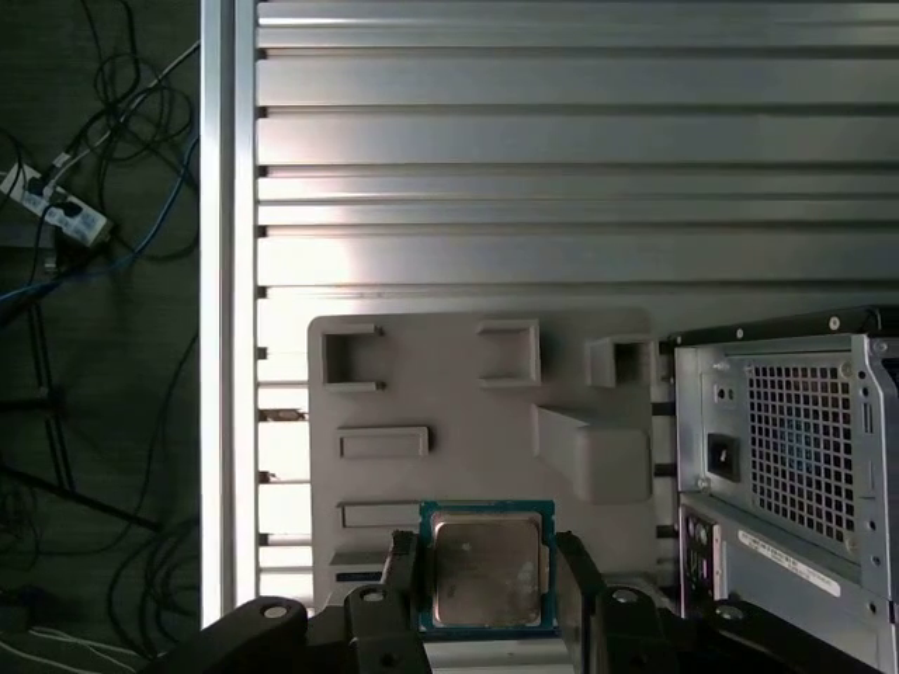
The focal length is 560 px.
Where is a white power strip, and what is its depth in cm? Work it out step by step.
Location: (89, 228)
Edge pixels: (46, 221), (65, 191)
Apparent size = sqrt((65 - 46)^2 + (221 - 191)^2) = 36 px
Physical size ≈ 7.7 cm
Depth = focal length * physical size / apparent size = 560 * 7.7 / 36 = 119.8 cm
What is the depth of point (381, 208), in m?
0.365
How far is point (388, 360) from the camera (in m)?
0.353
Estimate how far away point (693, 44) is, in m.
0.371
